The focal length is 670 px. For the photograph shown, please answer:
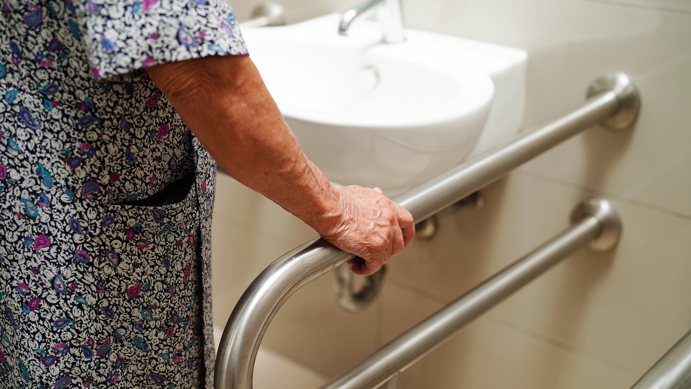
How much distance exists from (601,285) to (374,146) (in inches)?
20.8

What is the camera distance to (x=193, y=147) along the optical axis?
24.4 inches

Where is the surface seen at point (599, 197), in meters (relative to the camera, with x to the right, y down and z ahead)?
(0.40, 0.00, 1.04)

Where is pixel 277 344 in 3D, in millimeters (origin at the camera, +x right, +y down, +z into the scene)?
(-167, 368, 1631)

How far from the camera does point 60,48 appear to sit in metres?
0.52

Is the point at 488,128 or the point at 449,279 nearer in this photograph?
the point at 488,128

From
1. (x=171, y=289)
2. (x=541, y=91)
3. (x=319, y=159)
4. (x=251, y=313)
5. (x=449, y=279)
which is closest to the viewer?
(x=251, y=313)

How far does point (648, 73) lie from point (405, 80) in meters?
0.35

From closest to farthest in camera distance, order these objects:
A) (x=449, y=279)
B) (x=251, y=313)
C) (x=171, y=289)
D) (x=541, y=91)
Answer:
1. (x=251, y=313)
2. (x=171, y=289)
3. (x=541, y=91)
4. (x=449, y=279)

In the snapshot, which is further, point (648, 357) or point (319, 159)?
point (648, 357)

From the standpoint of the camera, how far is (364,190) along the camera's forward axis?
25.5 inches

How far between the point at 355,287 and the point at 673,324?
573mm

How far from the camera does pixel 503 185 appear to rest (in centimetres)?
114

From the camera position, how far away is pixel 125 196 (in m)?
0.60

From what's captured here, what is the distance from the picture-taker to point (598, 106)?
2.99 ft

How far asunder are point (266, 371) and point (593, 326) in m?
0.73

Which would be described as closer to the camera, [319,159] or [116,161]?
[116,161]

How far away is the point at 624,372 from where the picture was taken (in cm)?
111

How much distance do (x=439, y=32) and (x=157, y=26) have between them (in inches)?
28.7

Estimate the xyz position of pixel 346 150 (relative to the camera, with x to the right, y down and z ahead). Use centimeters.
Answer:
(0, -5, 81)

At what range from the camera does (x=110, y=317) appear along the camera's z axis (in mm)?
625

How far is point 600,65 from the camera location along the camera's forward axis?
38.3 inches

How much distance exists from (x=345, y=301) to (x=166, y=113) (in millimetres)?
792
